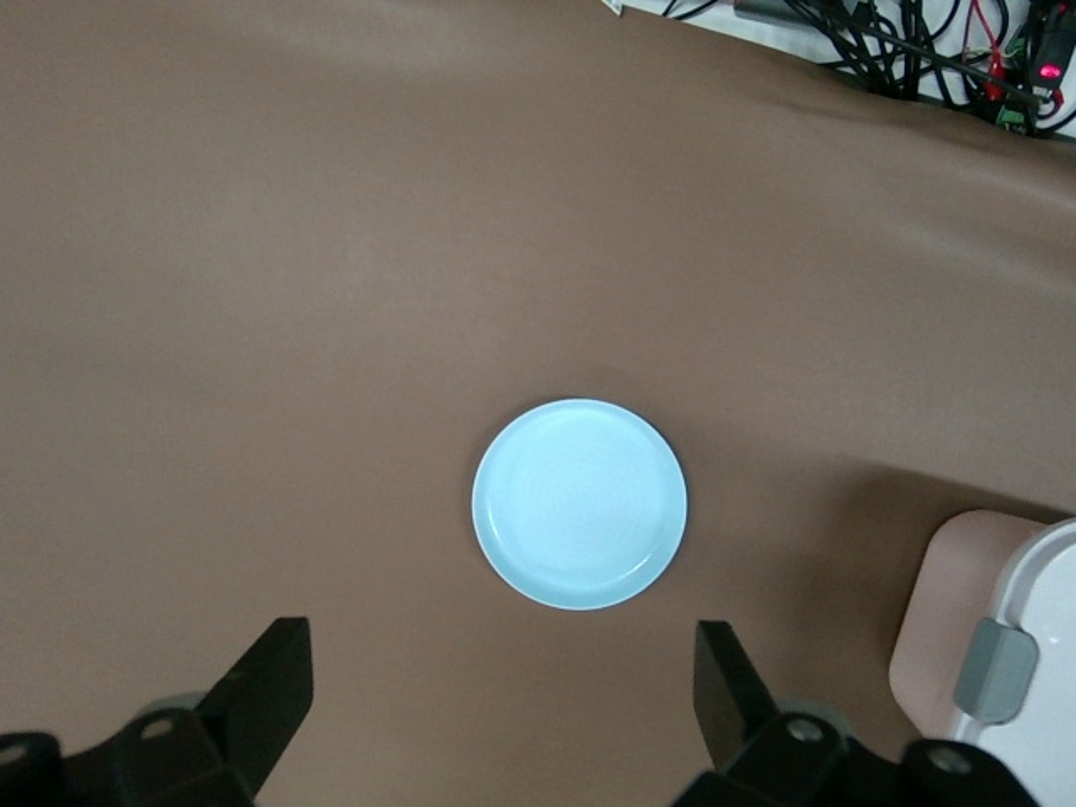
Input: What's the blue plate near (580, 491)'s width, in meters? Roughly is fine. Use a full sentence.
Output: The breadth of the blue plate near (580, 491) is about 0.19 m.
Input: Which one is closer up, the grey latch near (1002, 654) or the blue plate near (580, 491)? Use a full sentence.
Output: Of the grey latch near (1002, 654) and the blue plate near (580, 491), the shallower in depth is the grey latch.
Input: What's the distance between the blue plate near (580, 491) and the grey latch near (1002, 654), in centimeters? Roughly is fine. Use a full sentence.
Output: Measured point to point, the blue plate near (580, 491) and the grey latch near (1002, 654) are 32 cm apart.
